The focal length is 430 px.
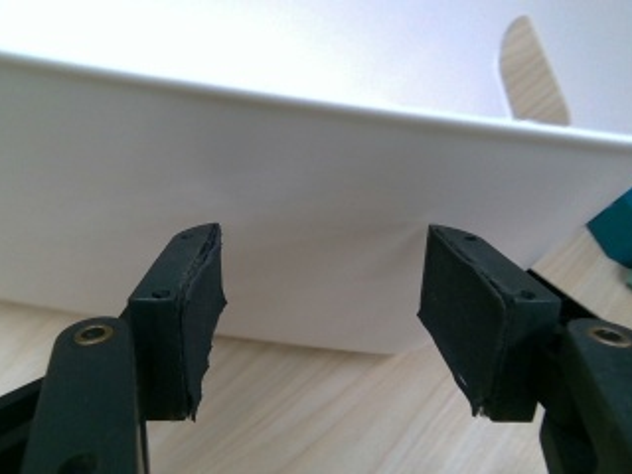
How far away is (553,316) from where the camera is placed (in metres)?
0.070

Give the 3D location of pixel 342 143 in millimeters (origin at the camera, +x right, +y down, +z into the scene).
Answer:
(4, -16, 74)

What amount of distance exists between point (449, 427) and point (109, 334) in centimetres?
17.2

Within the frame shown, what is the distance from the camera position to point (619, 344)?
0.066 m

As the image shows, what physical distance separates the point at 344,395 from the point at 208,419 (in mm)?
60

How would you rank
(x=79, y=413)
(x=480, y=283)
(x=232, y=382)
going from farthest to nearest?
1. (x=232, y=382)
2. (x=480, y=283)
3. (x=79, y=413)

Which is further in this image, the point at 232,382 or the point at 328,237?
the point at 232,382

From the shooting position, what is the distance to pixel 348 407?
0.189 m

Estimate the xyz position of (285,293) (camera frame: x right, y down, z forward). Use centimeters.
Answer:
(-0.9, 1.6, 11.9)

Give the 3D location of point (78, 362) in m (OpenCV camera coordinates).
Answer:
(-0.034, 0.018, 0.059)

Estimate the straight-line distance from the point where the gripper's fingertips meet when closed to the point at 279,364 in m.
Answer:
0.096

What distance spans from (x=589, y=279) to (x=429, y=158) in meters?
0.229

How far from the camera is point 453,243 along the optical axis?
3.25 inches

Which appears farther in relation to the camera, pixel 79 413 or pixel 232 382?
pixel 232 382

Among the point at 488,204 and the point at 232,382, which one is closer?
the point at 488,204

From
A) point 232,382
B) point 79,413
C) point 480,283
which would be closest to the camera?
point 79,413

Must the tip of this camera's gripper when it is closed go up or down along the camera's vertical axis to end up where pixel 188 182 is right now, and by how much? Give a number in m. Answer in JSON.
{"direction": "up", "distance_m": 0.018}

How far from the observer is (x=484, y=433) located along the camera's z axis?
196mm

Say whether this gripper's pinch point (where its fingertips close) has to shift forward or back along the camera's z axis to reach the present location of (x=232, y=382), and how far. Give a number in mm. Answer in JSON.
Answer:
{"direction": "forward", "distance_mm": 71}

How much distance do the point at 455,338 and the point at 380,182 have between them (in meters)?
0.034

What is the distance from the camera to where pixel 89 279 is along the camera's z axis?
126 millimetres

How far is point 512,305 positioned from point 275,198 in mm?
46

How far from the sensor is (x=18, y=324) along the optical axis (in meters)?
0.185

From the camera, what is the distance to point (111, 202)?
0.283 ft

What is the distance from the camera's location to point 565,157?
0.246 feet

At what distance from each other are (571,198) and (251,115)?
63mm

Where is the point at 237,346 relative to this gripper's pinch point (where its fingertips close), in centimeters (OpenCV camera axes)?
(-3.8, 4.3, 8.2)
